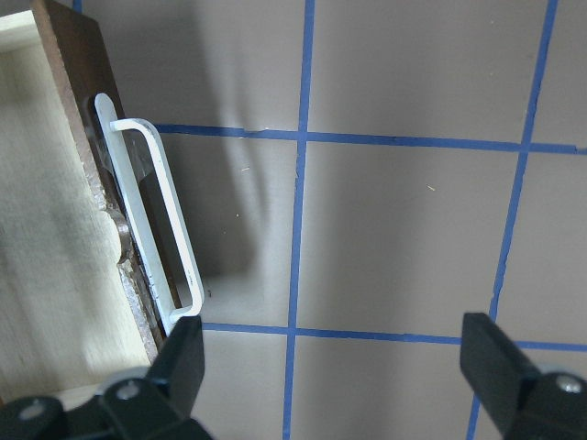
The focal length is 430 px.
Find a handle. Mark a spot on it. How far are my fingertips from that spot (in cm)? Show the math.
Where the fingertips would meet: at (331, 322), depth ≈ 15.9 cm
Handle: at (113, 126), depth ≈ 31.0 cm
Forward = object depth − fingertip depth = 31.0 − 15.9 = 15.1 cm
Right of the fingertips ≈ -14.7 cm
Down from the fingertips ≈ -10.6 cm
Straight-line distance = √(forward² + right² + down²) = √(15.1² + (-14.7)² + (-10.6)²) = 23.6 cm
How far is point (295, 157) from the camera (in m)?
0.47
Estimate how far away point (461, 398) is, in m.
0.54
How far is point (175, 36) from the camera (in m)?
0.44
